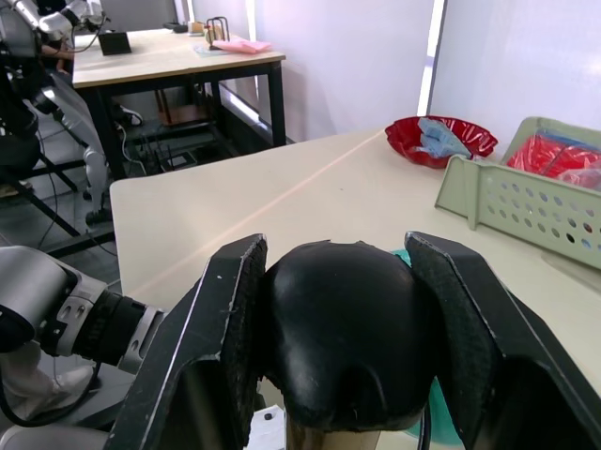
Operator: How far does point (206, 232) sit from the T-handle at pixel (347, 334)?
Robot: 57.2 centimeters
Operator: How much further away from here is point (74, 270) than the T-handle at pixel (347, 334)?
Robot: 26.8 centimeters
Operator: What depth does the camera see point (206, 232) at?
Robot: 61.3 centimeters
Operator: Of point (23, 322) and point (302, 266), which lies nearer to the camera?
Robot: Point (302, 266)
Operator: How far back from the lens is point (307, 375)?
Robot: 6.4 centimeters
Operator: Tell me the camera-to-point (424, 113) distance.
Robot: 105.0 centimeters
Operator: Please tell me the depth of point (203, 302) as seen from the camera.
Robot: 6.5 centimeters
